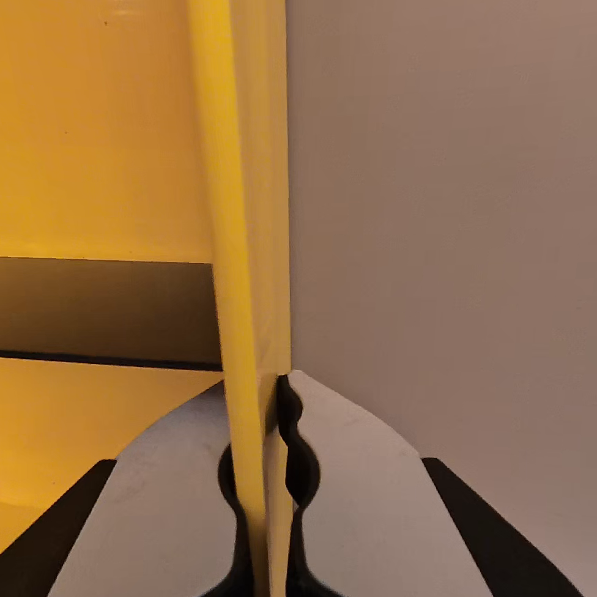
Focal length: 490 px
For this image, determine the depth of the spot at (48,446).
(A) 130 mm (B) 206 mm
(B)
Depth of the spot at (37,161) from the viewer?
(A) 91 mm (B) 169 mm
(B)
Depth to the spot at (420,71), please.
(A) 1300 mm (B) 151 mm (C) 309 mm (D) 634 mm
(B)
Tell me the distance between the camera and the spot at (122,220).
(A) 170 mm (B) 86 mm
(A)
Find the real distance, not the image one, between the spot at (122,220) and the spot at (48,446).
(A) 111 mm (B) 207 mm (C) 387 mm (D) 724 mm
(A)
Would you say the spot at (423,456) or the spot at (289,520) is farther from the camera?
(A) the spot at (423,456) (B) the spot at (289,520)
(A)
